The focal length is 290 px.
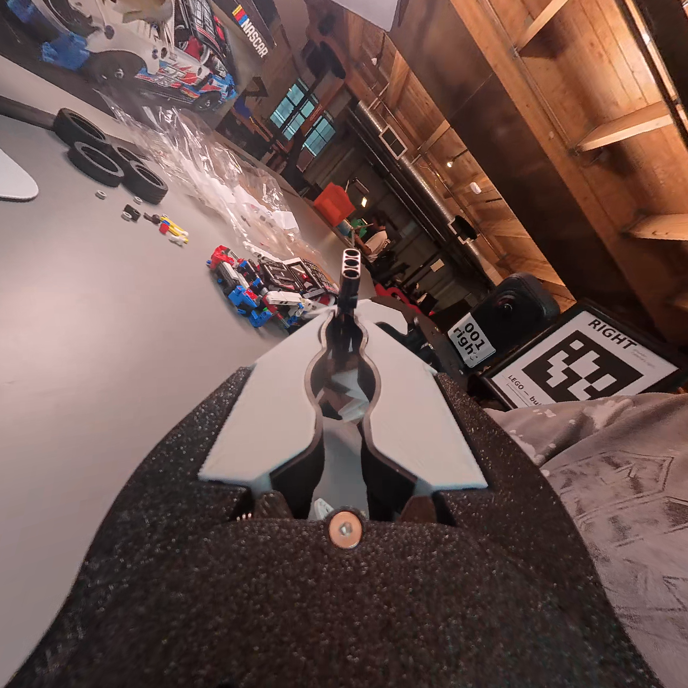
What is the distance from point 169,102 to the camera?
0.47 m

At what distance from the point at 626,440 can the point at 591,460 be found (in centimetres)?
3.8

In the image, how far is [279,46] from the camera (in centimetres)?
454.4

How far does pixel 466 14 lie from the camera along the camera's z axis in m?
2.89

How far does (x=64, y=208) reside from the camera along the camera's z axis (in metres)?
0.23

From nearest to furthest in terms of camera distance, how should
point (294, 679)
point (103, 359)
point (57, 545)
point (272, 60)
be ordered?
point (294, 679)
point (57, 545)
point (103, 359)
point (272, 60)

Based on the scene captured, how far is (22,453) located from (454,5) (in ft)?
14.90

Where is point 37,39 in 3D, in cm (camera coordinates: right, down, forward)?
(-34.0, -33.7, 32.0)

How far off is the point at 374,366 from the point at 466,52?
466.2cm

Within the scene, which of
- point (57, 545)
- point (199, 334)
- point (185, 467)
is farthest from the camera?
point (199, 334)

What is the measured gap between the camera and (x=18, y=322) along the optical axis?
151mm

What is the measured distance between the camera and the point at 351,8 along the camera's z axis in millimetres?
447

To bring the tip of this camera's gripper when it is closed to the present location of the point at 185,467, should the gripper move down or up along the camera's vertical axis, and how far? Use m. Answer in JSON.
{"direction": "down", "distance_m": 0.043}

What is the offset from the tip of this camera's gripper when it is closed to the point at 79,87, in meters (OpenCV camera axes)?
(-0.347, -0.321, 0.225)

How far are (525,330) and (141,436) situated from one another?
256mm

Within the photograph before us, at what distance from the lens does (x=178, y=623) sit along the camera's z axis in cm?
4.1

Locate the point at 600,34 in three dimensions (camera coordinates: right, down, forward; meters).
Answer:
(2.248, -2.712, 2.527)

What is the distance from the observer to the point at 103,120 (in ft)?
1.31

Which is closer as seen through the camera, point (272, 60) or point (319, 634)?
point (319, 634)

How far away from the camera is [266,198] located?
59.9 centimetres

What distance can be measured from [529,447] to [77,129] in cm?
61.1

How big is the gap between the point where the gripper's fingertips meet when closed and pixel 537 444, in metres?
0.34

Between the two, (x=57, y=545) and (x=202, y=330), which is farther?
(x=202, y=330)

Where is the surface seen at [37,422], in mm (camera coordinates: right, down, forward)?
(-138, 35, 130)

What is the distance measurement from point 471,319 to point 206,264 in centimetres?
30.1

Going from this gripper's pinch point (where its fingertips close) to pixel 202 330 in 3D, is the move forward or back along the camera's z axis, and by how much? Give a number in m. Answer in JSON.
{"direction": "forward", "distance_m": 0.106}

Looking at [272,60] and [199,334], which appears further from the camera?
[272,60]
